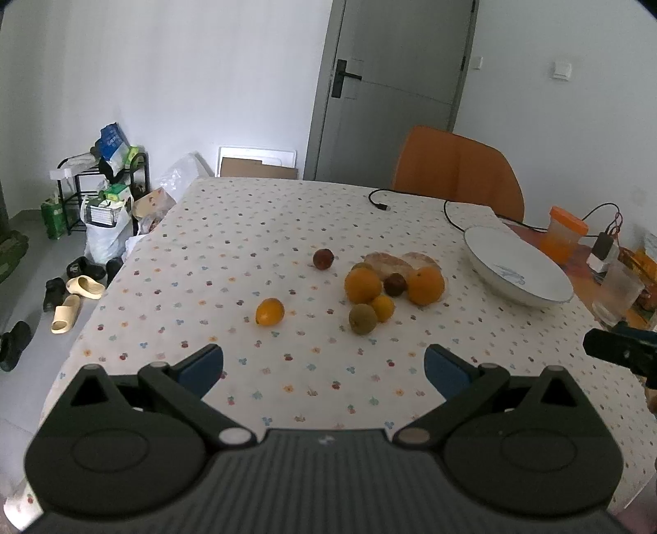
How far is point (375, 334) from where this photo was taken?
0.28 m

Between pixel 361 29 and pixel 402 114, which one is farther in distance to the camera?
pixel 402 114

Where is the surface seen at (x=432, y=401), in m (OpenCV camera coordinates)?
(0.085, 0.102, 0.223)

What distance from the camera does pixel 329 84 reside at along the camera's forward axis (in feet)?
4.71

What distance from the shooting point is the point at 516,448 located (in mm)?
48

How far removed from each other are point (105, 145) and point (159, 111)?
0.37m

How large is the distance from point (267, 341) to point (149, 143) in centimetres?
178.0

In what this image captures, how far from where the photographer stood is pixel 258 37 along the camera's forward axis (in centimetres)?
123.8

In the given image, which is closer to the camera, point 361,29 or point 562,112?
point 562,112

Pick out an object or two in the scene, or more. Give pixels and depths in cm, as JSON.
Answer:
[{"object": "dark round fruit", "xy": [395, 284], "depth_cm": 32.6}, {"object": "kiwi", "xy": [363, 318], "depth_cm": 26.9}, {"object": "lone small orange fruit", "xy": [269, 312], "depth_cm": 25.9}, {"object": "small yellow-orange fruit", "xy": [382, 308], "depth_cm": 28.7}]

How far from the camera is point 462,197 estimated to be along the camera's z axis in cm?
85.5

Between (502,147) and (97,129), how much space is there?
2.28 m

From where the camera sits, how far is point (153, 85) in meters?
1.27

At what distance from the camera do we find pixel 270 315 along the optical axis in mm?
259

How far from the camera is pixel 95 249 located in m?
1.30

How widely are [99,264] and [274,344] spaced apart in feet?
5.30

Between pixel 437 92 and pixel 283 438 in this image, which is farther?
pixel 437 92

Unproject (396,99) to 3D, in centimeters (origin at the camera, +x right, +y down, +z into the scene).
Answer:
(38.9, -100.5, 151.3)
